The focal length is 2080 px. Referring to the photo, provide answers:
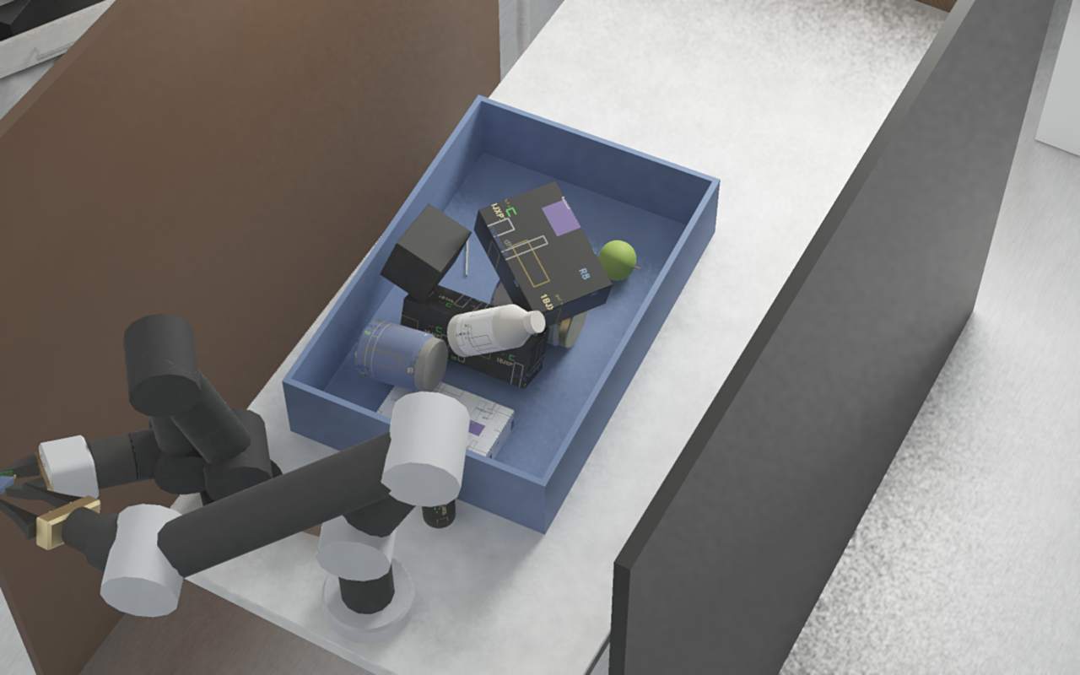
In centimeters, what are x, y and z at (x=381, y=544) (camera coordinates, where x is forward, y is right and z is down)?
(256.6, -19.6, 25.6)

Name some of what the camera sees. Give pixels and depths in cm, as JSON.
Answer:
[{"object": "bottle", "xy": [493, 330], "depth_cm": 283.7}, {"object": "box", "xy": [542, 255], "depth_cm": 292.4}]

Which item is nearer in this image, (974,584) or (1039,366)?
(974,584)

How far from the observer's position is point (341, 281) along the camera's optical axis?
386.8 cm

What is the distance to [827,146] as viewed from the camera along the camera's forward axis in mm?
3266

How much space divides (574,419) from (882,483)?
99.4 cm

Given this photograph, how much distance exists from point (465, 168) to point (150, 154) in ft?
1.582

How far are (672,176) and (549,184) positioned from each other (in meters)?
0.220

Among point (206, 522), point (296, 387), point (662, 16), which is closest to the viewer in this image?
point (206, 522)

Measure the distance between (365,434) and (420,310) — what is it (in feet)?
0.711

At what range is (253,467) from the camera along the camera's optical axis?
273.0 centimetres

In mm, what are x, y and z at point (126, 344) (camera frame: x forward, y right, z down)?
(2594, -517, 9)

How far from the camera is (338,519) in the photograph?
257.3 cm

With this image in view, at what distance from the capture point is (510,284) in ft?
9.614

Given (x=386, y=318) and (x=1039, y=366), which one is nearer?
(x=386, y=318)

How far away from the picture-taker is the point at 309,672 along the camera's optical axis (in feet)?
11.539

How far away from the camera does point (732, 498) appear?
2525 millimetres

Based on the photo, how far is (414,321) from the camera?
297.7 centimetres
